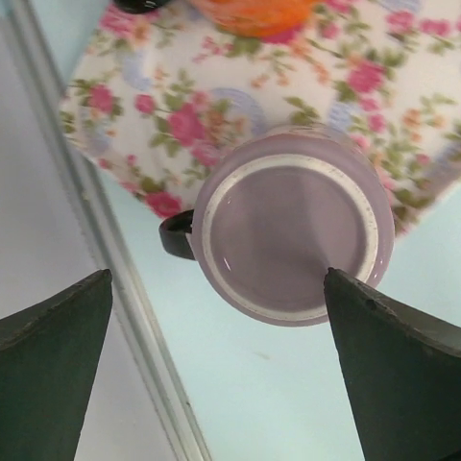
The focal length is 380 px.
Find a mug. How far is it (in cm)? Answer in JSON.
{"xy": [292, 226], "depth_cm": 14.6}
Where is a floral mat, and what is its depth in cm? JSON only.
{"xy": [450, 96], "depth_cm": 19.4}
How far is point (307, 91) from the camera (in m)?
0.21
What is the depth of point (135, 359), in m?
0.37
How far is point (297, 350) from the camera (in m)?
0.26
